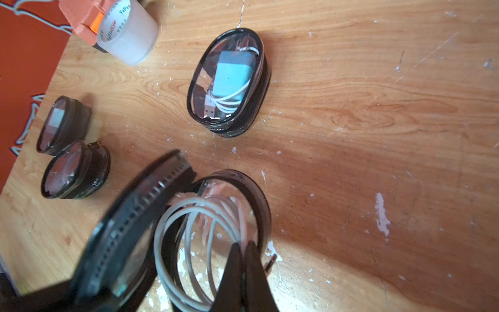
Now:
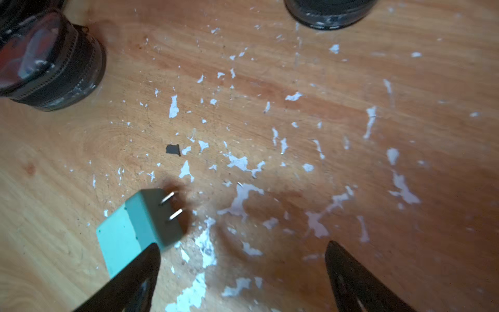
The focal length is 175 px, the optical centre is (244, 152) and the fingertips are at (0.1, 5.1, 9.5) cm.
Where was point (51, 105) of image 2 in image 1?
[80, 196]
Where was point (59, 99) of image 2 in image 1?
[84, 192]
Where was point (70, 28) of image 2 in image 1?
[86, 153]
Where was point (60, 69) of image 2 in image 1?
[81, 178]
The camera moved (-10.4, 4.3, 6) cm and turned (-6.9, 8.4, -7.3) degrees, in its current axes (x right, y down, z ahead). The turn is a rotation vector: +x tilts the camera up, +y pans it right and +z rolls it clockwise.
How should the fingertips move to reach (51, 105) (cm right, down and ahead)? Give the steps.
Match in image 1: (80, 196)
Lens distortion: small, but non-square pixels can throw off triangulation
Depth by eye ≈ 17.7 cm
Right of the camera ≈ -19.6 cm
Down from the camera ≈ -4.4 cm
Offset = (right, down, depth) - fingertips = (-19.6, -4.4, 17.7) - (0.1, 5.1, 9.5) = (-19.7, -9.5, 8.2) cm
Is that point where the fingertips would close? no
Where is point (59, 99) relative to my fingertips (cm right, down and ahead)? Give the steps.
Match in image 1: (84, 192)
Lens distortion: small, but non-square pixels can throw off triangulation
Depth by eye ≈ 17.2 cm
Right of the camera ≈ -18.2 cm
Down from the camera ≈ -4.8 cm
Offset = (right, down, depth) - fingertips = (-18.2, -4.8, 17.2) - (0.1, 5.1, 9.5) = (-18.3, -9.9, 7.7) cm
Is that point where the fingertips would close? no
